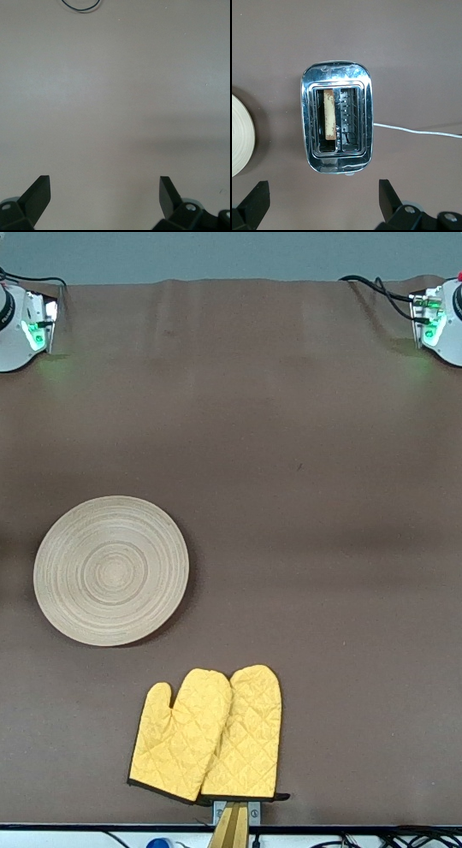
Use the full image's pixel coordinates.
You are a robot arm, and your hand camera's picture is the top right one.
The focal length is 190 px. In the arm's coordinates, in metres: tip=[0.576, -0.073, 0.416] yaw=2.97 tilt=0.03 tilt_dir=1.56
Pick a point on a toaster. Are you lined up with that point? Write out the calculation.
Toaster: at (336, 95)
Spot straight below the gripper: (330, 127)
Gap right in the image ≈ 0.017 m
Gap up in the image ≈ 0.066 m
Image right, in the arm's axes = (cos(yaw), sin(yaw)) = (cos(2.97), sin(2.97)) = (-0.985, 0.171)
Image up, in the arm's axes = (-sin(yaw), cos(yaw)) = (-0.171, -0.985)
Move = gap right * image right + gap up * image up = 0.017 * (-0.985, 0.171) + 0.066 * (-0.171, -0.985) = (-0.028, -0.062) m
Target = tip + move = (0.576, -0.073) + (-0.028, -0.062) = (0.548, -0.135) m
Distance to move = sqrt((-0.028)^2 + (-0.062)^2) = 0.068 m
Lined up (within 0.02 m)? 0.068 >= 0.02, so no
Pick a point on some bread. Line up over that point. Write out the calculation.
Bread: at (330, 120)
Spot straight below the gripper: (330, 127)
Gap right in the image ≈ 0.000 m
Gap up in the image ≈ 0.015 m
Image right, in the arm's axes = (cos(yaw), sin(yaw)) = (cos(2.97), sin(2.97)) = (-0.985, 0.171)
Image up, in the arm's axes = (-sin(yaw), cos(yaw)) = (-0.171, -0.985)
Move = gap right * image right + gap up * image up = 0.000 * (-0.985, 0.171) + 0.015 * (-0.171, -0.985) = (-0.003, -0.015) m
Target = tip + move = (0.576, -0.073) + (-0.003, -0.015) = (0.573, -0.088) m
Distance to move = sqrt((-0.003)^2 + (-0.015)^2) = 0.015 m
Lined up before moving (within 0.02 m)? 0.015 < 0.02, so yes
